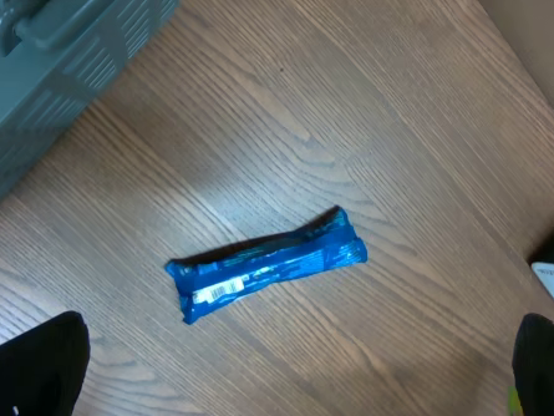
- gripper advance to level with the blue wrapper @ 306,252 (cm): 26.2
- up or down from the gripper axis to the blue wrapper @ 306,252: down
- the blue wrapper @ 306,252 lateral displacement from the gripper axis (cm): 1.1 to the right
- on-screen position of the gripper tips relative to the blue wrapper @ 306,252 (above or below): below
